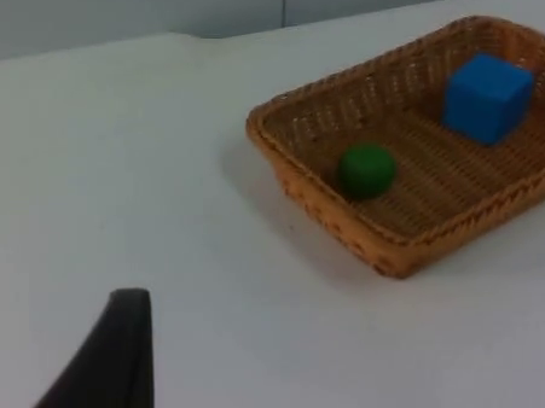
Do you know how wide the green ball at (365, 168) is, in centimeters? Roughly 4 centimeters
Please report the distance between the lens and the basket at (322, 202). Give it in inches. Roughly 21 inches
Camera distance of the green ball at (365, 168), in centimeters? Roughly 57 centimeters
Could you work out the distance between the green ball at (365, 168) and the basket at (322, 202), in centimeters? Roughly 6 centimeters
